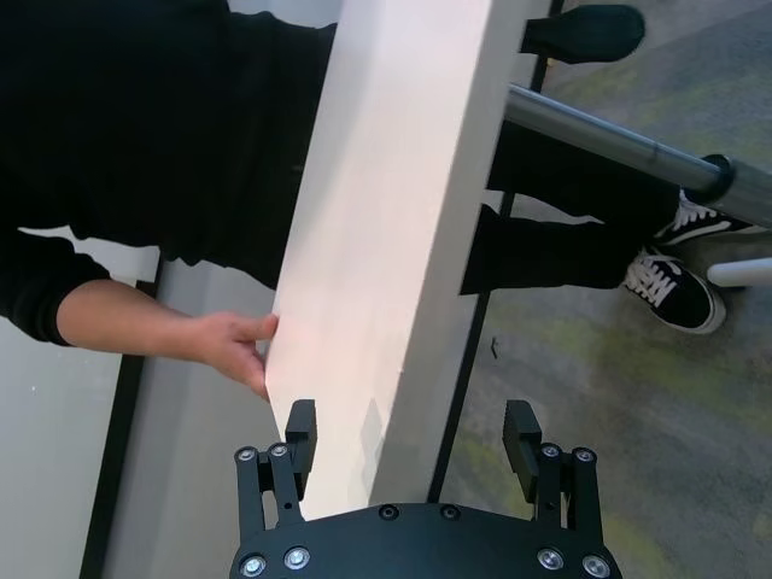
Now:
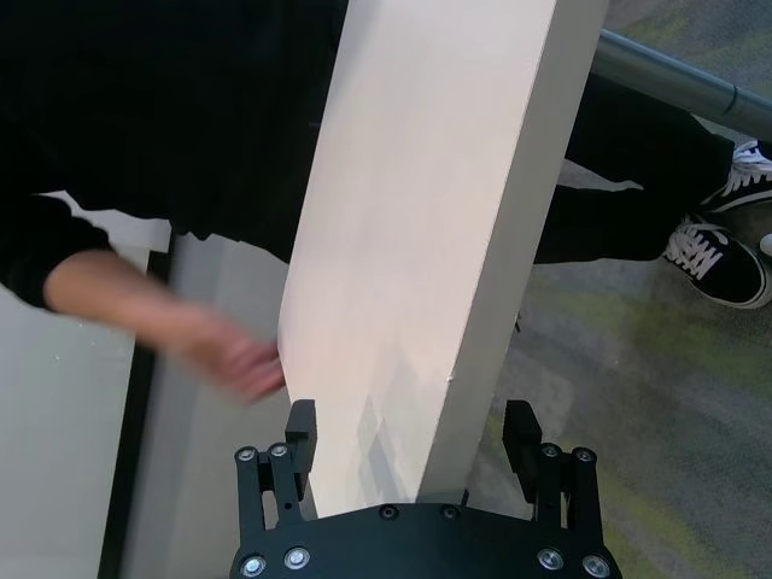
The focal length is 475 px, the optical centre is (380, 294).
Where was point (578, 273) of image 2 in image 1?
[550, 301]
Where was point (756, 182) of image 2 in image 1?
[702, 218]
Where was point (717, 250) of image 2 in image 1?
[671, 279]
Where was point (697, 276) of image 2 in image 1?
[655, 304]
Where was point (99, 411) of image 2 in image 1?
[81, 440]
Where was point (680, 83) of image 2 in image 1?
[608, 138]
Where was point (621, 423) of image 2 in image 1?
[592, 445]
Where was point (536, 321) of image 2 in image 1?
[512, 348]
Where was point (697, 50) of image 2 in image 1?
[650, 98]
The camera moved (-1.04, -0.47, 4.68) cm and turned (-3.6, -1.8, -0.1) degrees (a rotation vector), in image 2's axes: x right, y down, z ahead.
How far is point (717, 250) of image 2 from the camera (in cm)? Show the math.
Match in image 1: (671, 279)
Lens distortion: small
With the camera's turn undone = (671, 279) rotated by (3.6, 1.8, 0.1) degrees = (693, 249)
Shift in x = 693 - 717 = -24 px
Pixels from centre = 693 - 380 = 313 px
Depth = (focal length · move right - pixels from centre · move ahead) / shift = (475 · (-1.04) - 313 · 4.68) / (-24) = (-494 - 1464.84) / (-24) = -1958.84 / (-24) = 81.6 cm
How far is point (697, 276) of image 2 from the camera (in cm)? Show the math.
Match in image 1: (655, 304)
Lens distortion: small
With the camera's turn undone = (655, 304) rotated by (3.6, 1.8, 0.1) degrees = (675, 275)
Shift in x = 675 - 697 = -22 px
Pixels from centre = 675 - 380 = 295 px
Depth = (focal length · move right - pixels from centre · move ahead) / shift = (475 · (-1.04) - 295 · 4.68) / (-22) = (-494 - 1380.6) / (-22) = -1874.6 / (-22) = 85.2 cm
